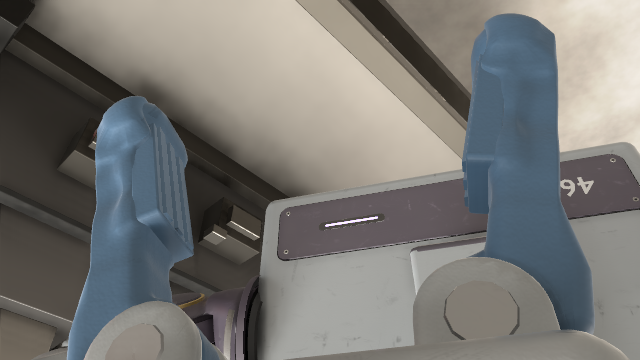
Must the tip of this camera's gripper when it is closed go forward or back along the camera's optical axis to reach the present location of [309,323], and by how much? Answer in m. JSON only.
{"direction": "forward", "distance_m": 0.216}

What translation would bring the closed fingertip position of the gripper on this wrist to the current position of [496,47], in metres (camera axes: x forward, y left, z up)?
(-0.023, -0.036, 0.005)

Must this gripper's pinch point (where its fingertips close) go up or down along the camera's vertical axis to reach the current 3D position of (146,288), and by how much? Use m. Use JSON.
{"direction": "down", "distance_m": 0.040}

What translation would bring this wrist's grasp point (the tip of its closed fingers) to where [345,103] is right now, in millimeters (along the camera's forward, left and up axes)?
(835, -50, 127)

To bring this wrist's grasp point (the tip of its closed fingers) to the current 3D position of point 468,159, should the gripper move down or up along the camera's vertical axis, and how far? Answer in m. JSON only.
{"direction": "down", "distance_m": 0.018}

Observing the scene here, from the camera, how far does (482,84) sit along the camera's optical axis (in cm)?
9.6

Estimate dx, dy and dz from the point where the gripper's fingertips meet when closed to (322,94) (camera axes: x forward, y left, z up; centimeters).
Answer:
(81.9, -0.6, 14.1)

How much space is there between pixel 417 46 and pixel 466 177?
58.69 inches

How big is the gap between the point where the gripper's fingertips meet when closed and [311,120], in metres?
0.871

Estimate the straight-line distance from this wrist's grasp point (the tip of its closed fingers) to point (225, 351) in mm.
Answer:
256

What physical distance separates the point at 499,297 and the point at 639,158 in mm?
366

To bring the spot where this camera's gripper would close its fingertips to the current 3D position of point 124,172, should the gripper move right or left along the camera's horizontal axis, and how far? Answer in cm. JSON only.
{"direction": "left", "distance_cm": 4.1}

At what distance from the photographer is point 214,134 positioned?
101.4 centimetres

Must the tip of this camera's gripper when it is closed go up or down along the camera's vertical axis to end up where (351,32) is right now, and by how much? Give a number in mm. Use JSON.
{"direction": "up", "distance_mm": 227}

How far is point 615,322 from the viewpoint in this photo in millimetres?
288

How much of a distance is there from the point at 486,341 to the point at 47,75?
0.957 meters

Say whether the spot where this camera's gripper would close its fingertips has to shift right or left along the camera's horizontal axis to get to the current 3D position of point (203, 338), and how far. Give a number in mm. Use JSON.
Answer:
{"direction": "left", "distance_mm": 18}

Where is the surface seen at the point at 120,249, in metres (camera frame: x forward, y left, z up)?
(0.092, 0.037, -0.013)

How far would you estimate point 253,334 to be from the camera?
13.22 inches

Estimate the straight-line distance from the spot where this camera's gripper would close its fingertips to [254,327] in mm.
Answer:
254
